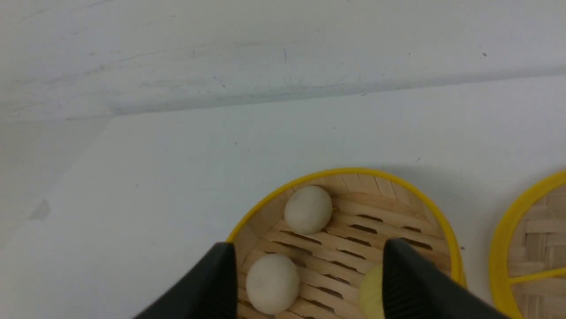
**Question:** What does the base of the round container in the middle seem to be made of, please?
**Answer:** It seems to be made of woven strips of bamboo or a similar wood.

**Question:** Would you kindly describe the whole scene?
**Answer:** A round woven basket with a yellow rim sits on a plain, pale surface, holding a few rounded items that look like buns. Part of another yellow-rimmed woven item is visible at the right edge. Two dark gripper fingers reach in from the bottom of the view.

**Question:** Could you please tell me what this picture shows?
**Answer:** It shows a round, yellow-rimmed woven basket holding two off-white rounded items and a yellowish one, with two dark gripper fingers in front and part of another yellow-rimmed item at the right.

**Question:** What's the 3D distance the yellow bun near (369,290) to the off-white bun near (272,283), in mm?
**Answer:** 88

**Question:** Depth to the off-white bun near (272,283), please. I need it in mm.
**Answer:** 359

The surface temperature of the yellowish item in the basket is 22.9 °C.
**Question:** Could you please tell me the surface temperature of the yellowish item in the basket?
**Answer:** It is 22.9 °C.

